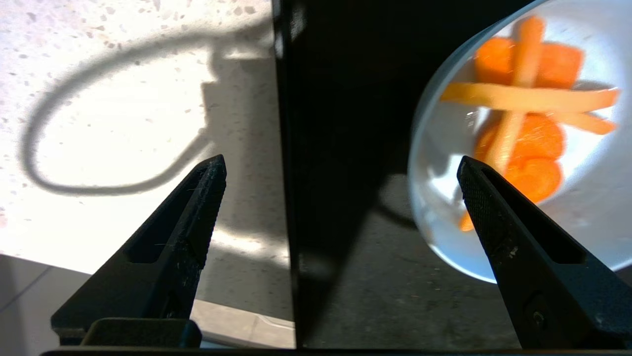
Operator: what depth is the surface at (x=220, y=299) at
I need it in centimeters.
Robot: 22.8
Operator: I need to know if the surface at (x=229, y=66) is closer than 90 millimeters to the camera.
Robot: no
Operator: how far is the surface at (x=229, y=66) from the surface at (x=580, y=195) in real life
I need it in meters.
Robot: 0.185
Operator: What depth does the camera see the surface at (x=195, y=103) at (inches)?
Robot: 6.5
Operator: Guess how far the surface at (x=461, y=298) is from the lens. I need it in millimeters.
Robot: 218
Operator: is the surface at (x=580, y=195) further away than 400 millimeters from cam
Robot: no
